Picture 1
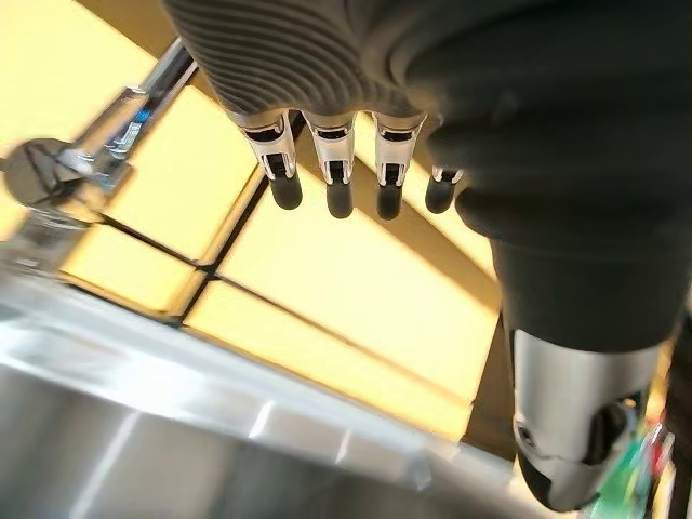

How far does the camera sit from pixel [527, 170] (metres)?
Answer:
I'd estimate 0.053 meters.
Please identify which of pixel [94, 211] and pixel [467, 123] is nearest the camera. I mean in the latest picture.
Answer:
Pixel [467, 123].
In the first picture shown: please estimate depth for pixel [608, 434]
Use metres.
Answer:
That's 0.069 meters.
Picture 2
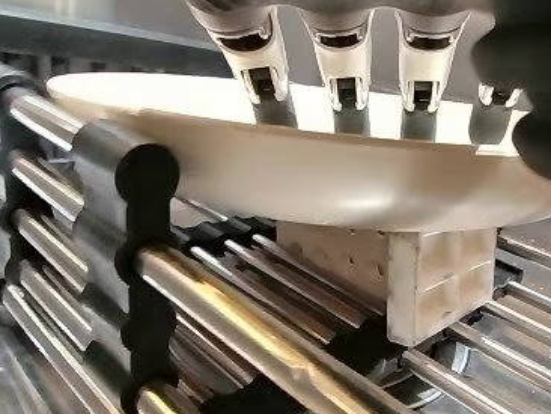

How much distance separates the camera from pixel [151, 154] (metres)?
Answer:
Depth: 0.120 meters.
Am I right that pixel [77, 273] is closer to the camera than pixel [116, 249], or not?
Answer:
No.
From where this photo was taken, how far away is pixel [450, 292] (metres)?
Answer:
Depth: 0.167 meters.
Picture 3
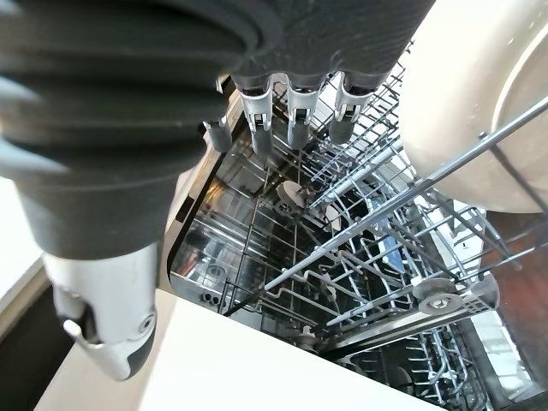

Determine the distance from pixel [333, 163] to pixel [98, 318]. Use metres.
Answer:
About 0.459 meters.
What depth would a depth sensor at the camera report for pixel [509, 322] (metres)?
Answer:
Depth: 0.339 meters.
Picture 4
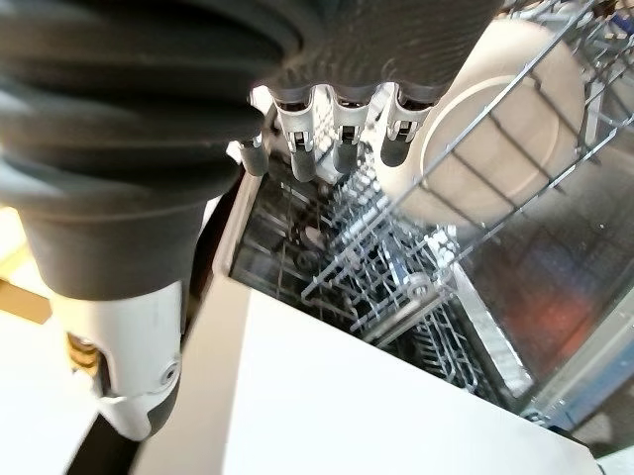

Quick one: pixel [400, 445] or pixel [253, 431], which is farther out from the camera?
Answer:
pixel [400, 445]
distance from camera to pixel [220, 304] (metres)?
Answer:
Roughly 0.230 meters from the viewpoint.
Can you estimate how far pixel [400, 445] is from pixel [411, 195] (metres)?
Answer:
Around 0.215 meters.
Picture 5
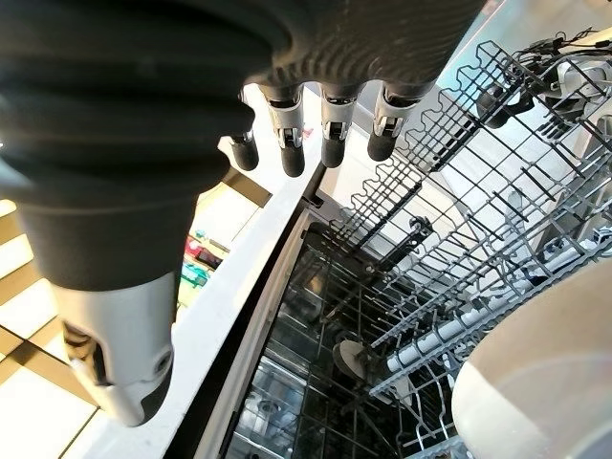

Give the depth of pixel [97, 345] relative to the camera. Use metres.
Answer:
About 0.065 meters.
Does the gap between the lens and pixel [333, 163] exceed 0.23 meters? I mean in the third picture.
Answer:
Yes.
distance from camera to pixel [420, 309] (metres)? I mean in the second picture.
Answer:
Estimated at 0.159 meters.
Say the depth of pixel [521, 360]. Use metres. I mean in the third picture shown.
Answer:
Roughly 0.315 meters from the viewpoint.
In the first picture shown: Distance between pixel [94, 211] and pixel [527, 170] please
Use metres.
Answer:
roughly 0.342 meters
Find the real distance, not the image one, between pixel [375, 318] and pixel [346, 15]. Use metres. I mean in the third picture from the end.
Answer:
Estimated: 0.250 meters.
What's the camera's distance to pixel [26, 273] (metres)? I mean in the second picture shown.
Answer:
Around 0.205 meters.
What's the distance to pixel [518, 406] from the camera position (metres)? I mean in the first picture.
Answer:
Around 0.080 meters.
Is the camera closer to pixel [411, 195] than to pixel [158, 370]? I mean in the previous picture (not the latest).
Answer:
No.
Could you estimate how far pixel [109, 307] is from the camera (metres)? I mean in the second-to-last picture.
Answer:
0.061 meters from the camera.
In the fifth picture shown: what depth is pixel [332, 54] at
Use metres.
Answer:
It's about 0.076 meters away.
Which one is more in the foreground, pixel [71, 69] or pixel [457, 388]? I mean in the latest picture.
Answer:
That's pixel [71, 69].
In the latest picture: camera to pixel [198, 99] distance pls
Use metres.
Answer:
It's about 0.055 meters away.
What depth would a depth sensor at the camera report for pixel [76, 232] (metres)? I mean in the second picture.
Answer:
About 0.138 meters from the camera.
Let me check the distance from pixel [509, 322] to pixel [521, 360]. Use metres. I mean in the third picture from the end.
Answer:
About 0.045 meters apart.
